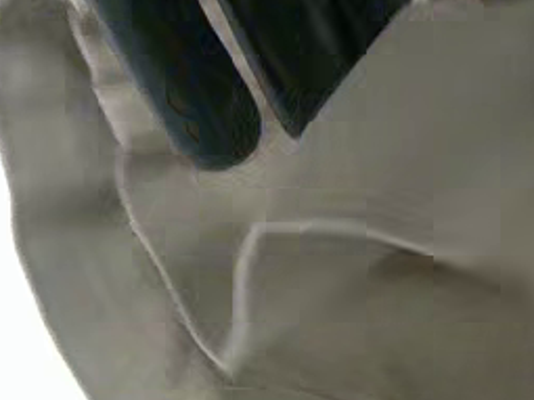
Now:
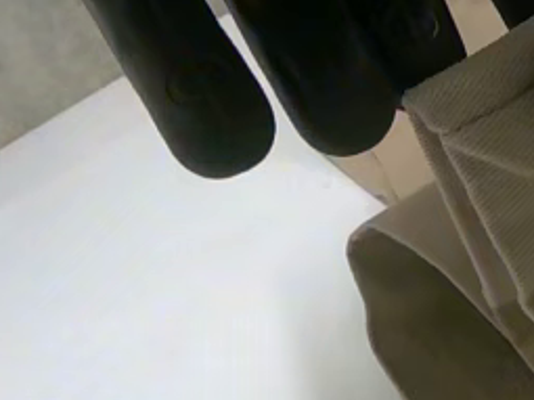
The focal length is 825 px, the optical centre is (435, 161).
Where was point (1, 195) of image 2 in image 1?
out of view
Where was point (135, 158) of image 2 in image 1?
out of view
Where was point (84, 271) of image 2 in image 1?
out of view
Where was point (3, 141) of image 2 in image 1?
out of view
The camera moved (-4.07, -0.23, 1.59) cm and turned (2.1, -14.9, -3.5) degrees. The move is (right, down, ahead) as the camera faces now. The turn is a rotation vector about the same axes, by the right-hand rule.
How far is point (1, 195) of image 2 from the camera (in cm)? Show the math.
In image 1: out of view, so can't triangulate
Depth by eye ~ 57.3 cm
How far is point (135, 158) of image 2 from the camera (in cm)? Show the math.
In image 1: out of view, so can't triangulate
Depth by eye ~ 49.9 cm
